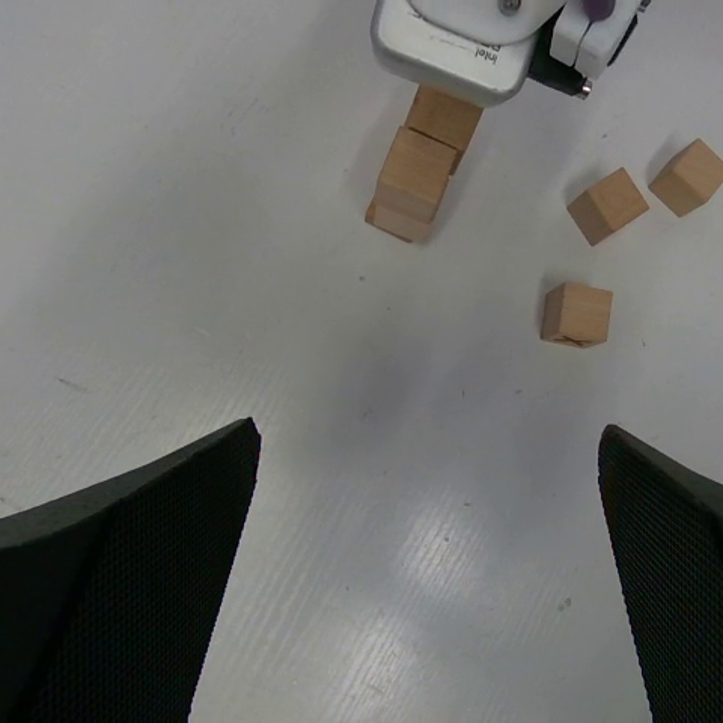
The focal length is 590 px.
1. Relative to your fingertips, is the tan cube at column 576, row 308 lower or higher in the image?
higher
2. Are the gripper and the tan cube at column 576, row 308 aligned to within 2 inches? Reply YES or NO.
NO
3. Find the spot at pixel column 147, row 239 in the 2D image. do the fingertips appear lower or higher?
lower
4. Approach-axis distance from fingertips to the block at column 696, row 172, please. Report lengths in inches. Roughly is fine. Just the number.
9
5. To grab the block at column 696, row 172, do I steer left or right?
right
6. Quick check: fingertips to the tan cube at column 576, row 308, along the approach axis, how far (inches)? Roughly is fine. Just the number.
6
